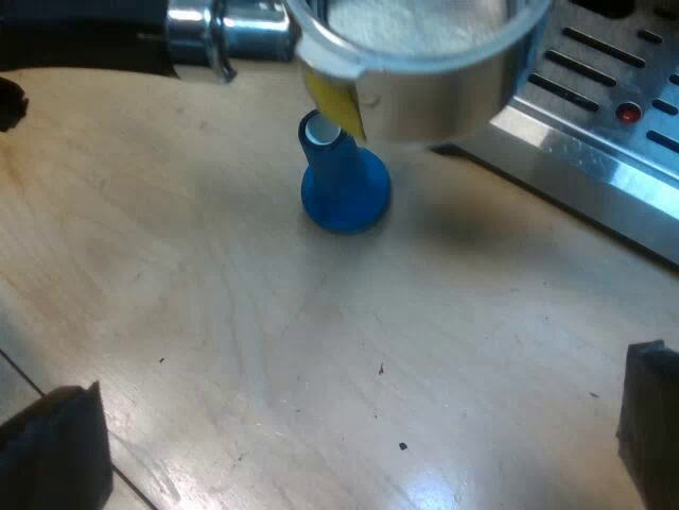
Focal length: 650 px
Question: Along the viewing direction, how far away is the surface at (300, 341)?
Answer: 0.343 metres

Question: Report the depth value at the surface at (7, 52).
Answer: 0.176 metres

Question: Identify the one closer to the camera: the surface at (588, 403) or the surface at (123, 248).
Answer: the surface at (588, 403)

